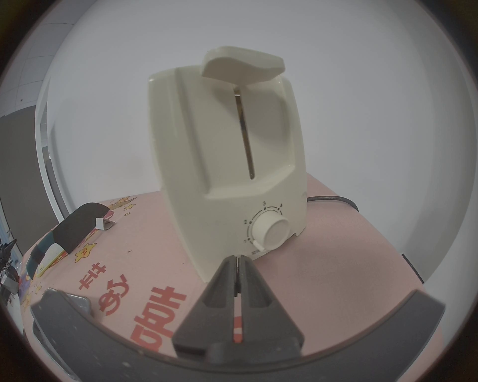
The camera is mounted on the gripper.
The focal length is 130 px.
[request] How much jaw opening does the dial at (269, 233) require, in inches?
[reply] 1.2 in
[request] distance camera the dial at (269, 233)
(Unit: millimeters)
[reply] 87 mm
